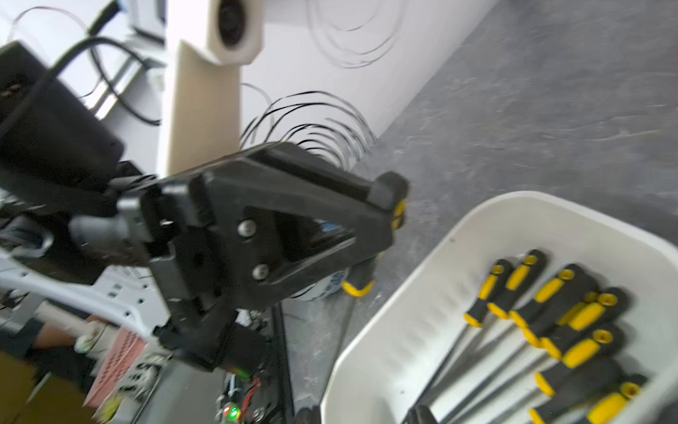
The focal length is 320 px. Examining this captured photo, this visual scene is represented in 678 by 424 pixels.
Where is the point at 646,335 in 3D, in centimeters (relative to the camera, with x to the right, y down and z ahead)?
(19.4, 7.2, 18.1)

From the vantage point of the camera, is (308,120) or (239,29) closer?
(239,29)

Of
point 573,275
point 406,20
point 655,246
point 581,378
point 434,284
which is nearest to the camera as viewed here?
point 655,246

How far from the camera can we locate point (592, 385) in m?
0.173

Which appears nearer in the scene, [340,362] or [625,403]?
[625,403]

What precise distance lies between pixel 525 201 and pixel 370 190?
6.64 inches

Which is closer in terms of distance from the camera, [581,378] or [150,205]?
[150,205]

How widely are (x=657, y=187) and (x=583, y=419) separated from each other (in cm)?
17.8

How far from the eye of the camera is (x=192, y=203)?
0.137 meters

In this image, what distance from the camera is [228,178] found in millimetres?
139

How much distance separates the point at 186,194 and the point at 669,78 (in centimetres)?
40.2

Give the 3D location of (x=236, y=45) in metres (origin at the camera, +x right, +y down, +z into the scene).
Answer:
(-0.044, -0.067, 0.148)

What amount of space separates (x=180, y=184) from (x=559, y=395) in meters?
0.239

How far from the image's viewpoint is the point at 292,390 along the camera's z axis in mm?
403

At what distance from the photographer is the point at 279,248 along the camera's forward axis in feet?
0.524

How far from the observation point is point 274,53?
2.077 feet

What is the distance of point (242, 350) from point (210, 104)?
39.1cm

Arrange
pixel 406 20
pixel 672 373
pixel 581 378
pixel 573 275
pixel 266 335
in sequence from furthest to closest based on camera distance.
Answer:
pixel 406 20 > pixel 266 335 > pixel 573 275 > pixel 581 378 > pixel 672 373

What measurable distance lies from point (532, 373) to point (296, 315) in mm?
359

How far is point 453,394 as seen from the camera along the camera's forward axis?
0.809 feet

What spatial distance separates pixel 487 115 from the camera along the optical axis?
1.451 ft

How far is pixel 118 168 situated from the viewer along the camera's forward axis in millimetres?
200

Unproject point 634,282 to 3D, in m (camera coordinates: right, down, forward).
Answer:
(0.199, 0.044, 0.197)
